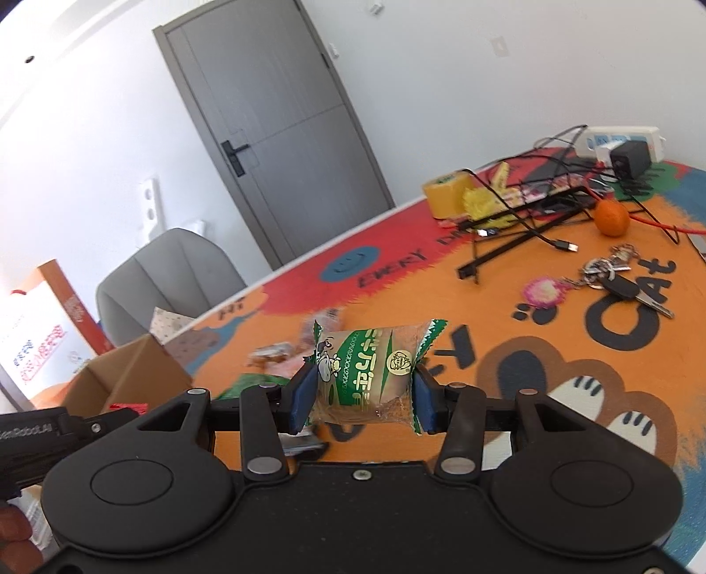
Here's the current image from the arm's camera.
Pixel [583, 261] or pixel [114, 252], farther from camera?
(A) pixel [583, 261] (B) pixel [114, 252]
B
What's the depth of pixel [283, 83] in this frame?
(A) 2613 mm (B) 1599 mm
B
In this image, is pixel [83, 309] over 300 mm away from the camera?
(A) Yes (B) No
A
By how much does the camera's distance to pixel [336, 191] exceed its distance to pixel [633, 278]?
(A) 572 mm (B) 1732 mm (C) 995 mm (D) 329 mm
B
How far apart are pixel [644, 307] and pixel [633, 278] in real space, point to point?
(A) 38 mm (B) 21 mm (C) 12 mm (D) 70 mm
A
Kindly provide the distance between pixel [114, 252] and pixel [583, 261].
(A) 2226 mm (B) 1493 mm (C) 3317 mm (D) 4944 mm
A
Along the viewing direction, how far away is pixel [644, 307]?
(A) 61 mm (B) 108 mm (C) 191 mm
C
Estimate, in the real 3D scene, the distance from pixel [283, 83] to pixel [83, 309].
(A) 3306 mm (B) 1688 mm
B
